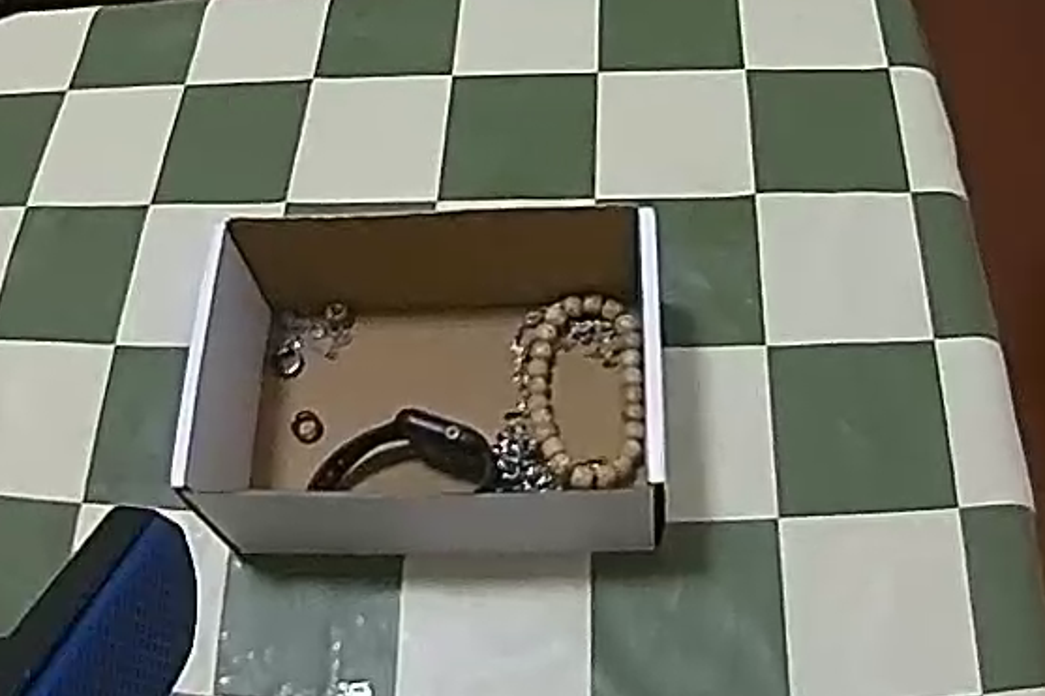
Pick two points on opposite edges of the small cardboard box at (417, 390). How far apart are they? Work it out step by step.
Actual size ≈ 13.7 cm
Opposite edges: (413, 214), (422, 554)
Size in pixels = √((422 - 413)² + (554 - 214)²) = 340 px
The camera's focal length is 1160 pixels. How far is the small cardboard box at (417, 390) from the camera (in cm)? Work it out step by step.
Distance = focal length · actual size / size in pixels = 1160 · 13.7 / 340 = 46.7 cm
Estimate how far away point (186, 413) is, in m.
0.398
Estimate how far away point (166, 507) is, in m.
0.446
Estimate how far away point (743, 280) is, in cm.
52.0
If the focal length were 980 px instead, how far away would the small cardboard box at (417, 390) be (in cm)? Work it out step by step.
Distance = focal length · actual size / size in pixels = 980 · 13.7 / 340 = 39.5 cm
